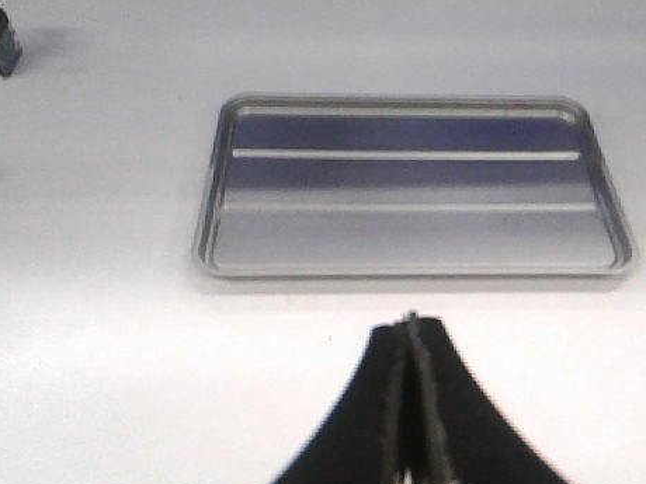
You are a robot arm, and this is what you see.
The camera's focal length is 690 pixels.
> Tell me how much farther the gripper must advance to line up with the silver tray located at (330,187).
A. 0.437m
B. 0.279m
B
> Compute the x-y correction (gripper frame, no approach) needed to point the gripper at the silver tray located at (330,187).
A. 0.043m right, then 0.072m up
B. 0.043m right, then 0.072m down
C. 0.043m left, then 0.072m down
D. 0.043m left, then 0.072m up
C
